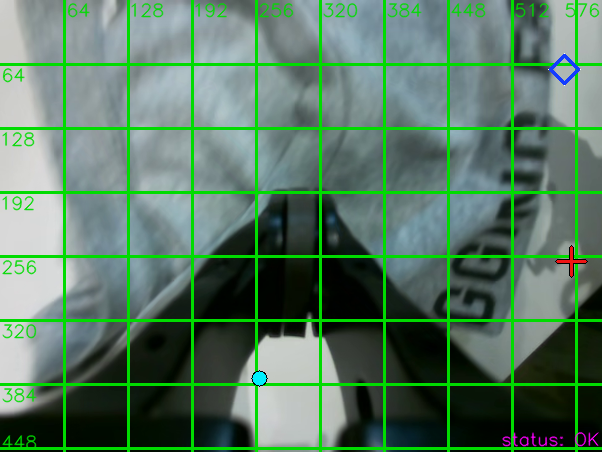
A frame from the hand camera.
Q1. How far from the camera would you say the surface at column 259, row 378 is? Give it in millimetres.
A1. about 207 mm

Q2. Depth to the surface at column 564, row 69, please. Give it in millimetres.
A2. about 315 mm

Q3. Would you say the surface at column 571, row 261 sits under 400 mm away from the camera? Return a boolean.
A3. true

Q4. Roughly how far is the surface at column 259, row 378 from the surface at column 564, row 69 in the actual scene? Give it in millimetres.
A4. about 378 mm

